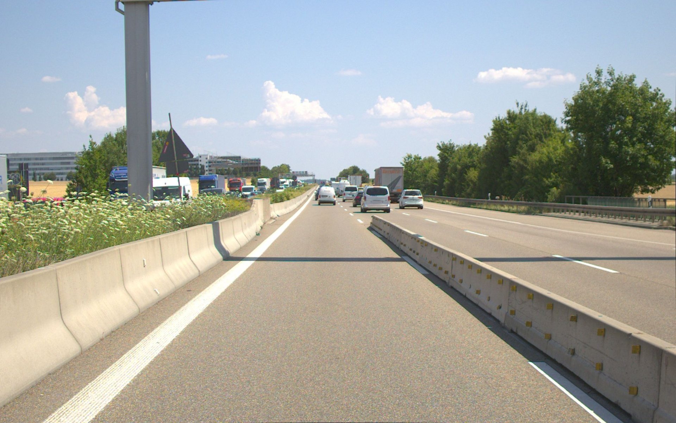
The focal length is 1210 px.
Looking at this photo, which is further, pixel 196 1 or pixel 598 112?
pixel 598 112

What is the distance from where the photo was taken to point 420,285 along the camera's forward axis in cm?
1955

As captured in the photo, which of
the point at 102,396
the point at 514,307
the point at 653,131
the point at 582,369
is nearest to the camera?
the point at 102,396

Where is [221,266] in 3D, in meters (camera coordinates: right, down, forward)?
(-2.22, 1.14, 23.55)

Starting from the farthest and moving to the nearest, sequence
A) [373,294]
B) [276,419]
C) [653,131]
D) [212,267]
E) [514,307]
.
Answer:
[653,131]
[212,267]
[373,294]
[514,307]
[276,419]

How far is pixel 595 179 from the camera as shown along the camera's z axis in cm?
7933

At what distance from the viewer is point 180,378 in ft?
32.2

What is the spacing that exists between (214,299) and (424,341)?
5083 millimetres

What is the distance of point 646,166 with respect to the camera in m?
73.9

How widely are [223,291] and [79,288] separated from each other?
22.2 ft

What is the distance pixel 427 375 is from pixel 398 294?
790cm

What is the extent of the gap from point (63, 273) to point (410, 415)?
13.4 ft

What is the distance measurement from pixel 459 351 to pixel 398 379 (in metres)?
1.88

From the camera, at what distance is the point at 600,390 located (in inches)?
359

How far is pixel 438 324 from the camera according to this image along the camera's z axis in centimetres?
1389

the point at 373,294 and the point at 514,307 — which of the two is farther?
the point at 373,294

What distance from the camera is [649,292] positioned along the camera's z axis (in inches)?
726

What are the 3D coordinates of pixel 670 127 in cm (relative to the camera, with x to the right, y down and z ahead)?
(2043, -484, 7368)

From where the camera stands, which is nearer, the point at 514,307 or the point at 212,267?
the point at 514,307

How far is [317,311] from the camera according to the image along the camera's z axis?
15269 mm

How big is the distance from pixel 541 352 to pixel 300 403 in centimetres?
361

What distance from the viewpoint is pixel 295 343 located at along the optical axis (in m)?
12.1

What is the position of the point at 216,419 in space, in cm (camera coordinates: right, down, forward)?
(-80, 141, 807)
